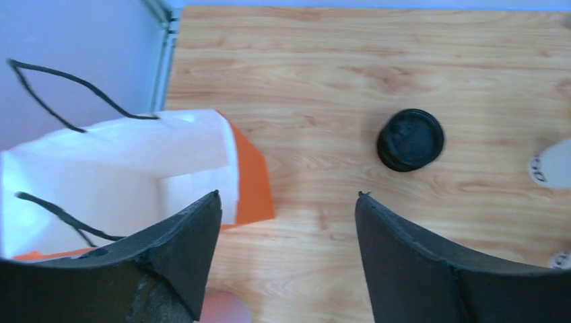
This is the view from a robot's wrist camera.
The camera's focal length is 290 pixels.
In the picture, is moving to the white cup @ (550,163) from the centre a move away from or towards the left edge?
away from
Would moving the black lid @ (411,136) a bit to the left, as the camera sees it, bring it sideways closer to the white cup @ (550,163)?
no
